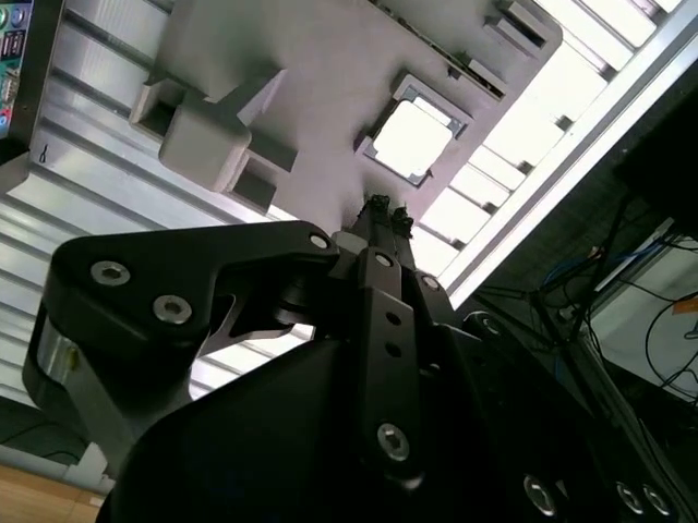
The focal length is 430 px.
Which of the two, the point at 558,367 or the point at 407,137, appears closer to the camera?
the point at 407,137

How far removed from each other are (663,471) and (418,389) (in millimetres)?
1219

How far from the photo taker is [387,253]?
0.419ft

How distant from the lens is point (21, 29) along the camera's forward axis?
10.19 inches

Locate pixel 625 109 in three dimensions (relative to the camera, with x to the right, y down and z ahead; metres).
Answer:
(0.196, -0.106, 0.301)

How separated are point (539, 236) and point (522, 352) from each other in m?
1.318

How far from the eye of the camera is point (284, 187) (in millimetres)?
330

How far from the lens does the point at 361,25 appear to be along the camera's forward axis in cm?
27.0

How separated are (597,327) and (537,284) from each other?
214mm

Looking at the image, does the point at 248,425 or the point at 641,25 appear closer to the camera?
the point at 248,425

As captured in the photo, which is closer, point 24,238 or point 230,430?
point 230,430

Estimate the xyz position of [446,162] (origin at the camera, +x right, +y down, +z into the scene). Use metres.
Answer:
(0.073, -0.071, 0.317)

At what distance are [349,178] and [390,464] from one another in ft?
0.915

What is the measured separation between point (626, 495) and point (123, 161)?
0.354 m

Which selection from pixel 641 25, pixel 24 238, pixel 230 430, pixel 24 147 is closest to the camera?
pixel 230 430

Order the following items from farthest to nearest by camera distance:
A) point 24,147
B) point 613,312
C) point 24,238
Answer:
point 613,312 > point 24,238 > point 24,147

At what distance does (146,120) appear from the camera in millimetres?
272

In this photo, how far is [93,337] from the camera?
7.1 cm

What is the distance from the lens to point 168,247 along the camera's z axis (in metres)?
0.087

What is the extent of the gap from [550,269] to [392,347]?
1442 millimetres

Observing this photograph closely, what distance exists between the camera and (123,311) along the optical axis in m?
0.069

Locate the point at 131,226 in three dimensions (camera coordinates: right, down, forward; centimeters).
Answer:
(-17.9, -2.8, 35.7)

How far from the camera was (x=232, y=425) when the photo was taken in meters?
0.062
